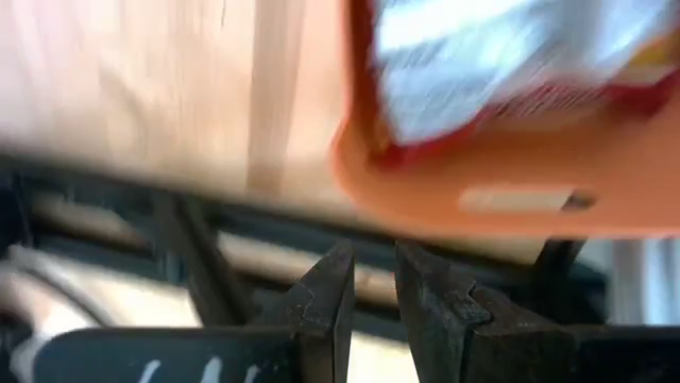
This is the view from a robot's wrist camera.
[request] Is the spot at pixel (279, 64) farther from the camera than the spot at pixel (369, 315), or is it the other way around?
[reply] the spot at pixel (369, 315)
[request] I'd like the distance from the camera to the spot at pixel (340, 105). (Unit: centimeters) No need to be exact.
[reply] 19 cm
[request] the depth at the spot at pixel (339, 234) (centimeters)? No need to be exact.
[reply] 21 cm
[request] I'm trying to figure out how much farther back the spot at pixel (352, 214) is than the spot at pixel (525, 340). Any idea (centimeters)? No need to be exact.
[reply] 18 cm
